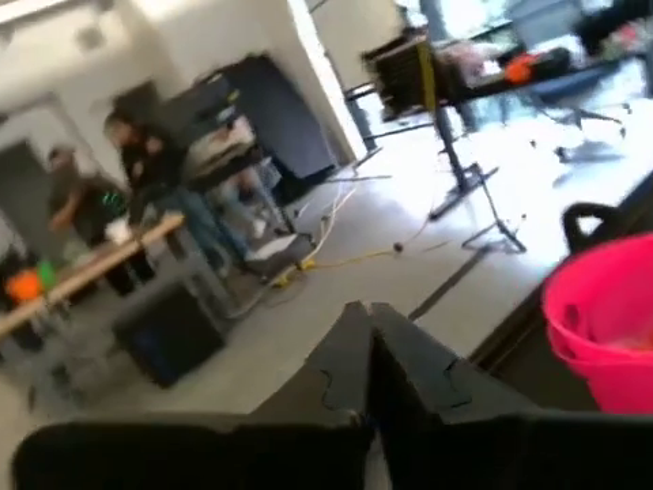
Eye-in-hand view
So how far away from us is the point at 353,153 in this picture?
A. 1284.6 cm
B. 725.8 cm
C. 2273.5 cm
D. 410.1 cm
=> D. 410.1 cm
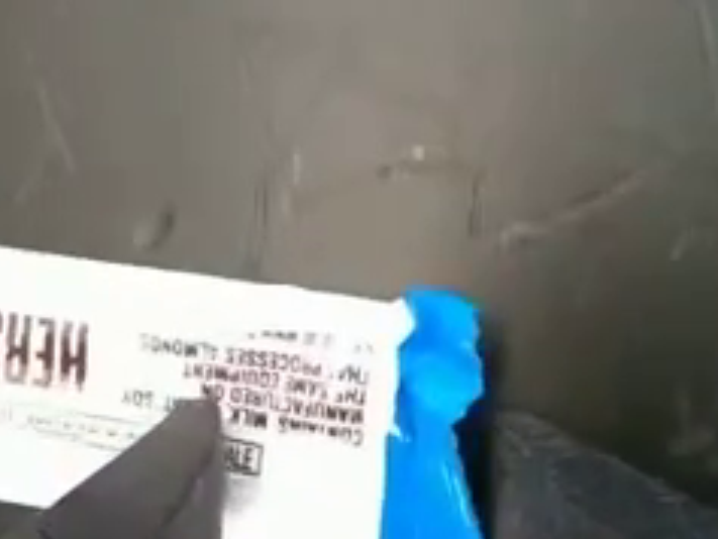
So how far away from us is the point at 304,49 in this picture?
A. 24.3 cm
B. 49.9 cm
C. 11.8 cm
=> C. 11.8 cm
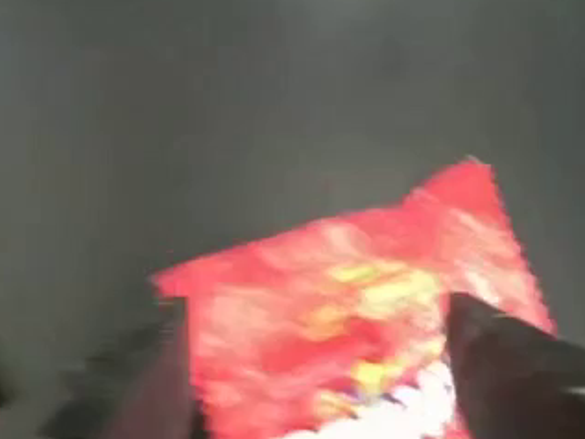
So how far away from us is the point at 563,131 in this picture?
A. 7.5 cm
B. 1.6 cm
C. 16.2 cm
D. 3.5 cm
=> C. 16.2 cm
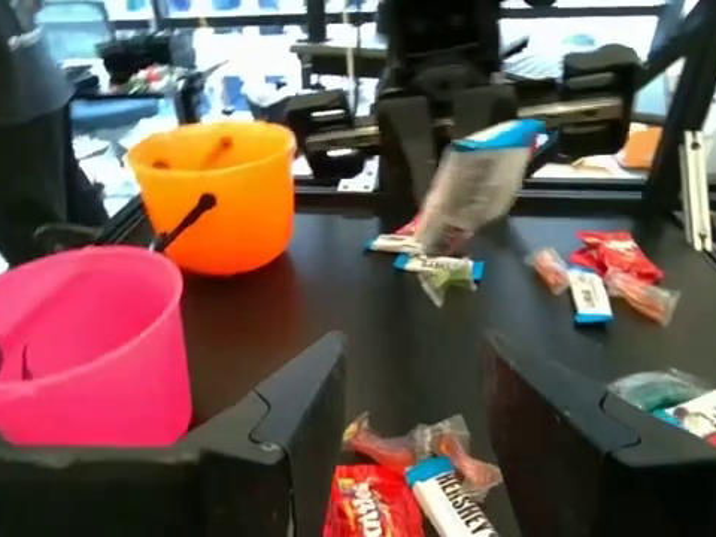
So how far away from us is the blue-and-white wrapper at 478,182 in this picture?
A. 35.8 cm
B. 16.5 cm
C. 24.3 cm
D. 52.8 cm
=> B. 16.5 cm
